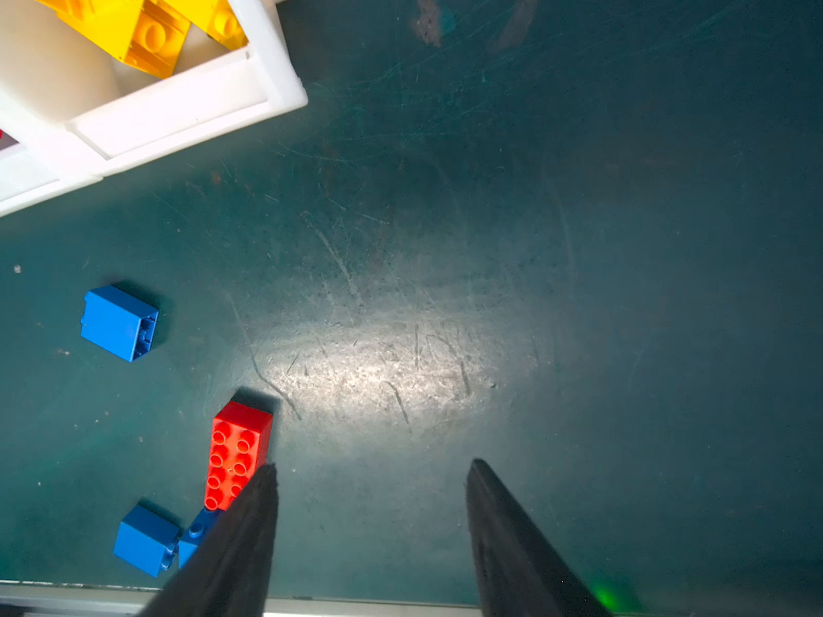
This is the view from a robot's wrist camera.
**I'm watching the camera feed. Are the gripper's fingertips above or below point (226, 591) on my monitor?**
above

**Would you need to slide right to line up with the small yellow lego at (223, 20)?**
no

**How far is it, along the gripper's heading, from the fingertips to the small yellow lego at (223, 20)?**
12.7 centimeters

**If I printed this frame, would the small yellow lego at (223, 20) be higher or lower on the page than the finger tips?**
higher

